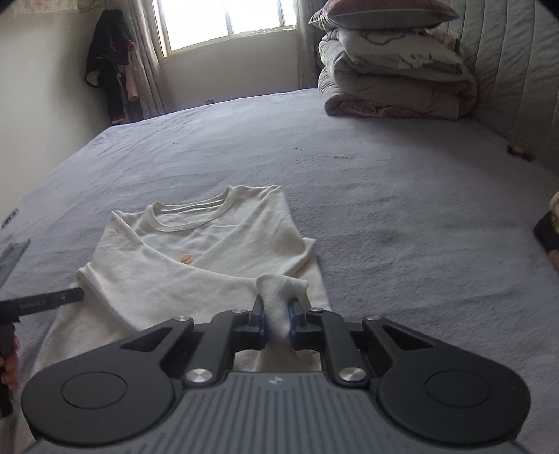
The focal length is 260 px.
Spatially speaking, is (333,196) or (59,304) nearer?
(59,304)

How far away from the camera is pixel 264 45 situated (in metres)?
1.920

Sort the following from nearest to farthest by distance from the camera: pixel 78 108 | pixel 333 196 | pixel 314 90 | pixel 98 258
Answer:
pixel 98 258, pixel 333 196, pixel 314 90, pixel 78 108

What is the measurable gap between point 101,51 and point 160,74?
0.691m

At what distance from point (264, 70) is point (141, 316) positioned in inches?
97.79

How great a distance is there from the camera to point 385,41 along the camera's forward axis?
545mm

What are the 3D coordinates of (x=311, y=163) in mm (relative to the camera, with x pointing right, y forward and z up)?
(69, 492, 145)

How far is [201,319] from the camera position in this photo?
204mm

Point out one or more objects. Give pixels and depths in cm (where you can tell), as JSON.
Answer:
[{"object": "grey garment", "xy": [11, 258]}, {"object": "shirt", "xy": [210, 251], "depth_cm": 31.7}, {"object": "bed", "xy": [384, 182], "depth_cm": 39.8}, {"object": "padded headboard", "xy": [507, 70]}]

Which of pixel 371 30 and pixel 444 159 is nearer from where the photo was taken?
pixel 444 159

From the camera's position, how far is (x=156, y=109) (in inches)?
84.12

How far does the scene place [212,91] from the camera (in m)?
2.209

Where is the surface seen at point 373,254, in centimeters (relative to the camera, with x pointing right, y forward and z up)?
(11.1, 28.2, -1.9)

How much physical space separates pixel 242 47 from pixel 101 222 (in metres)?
2.297

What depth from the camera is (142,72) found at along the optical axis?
6.070 feet

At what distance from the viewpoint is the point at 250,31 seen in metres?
1.885

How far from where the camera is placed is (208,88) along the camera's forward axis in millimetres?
2186

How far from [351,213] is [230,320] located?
290mm
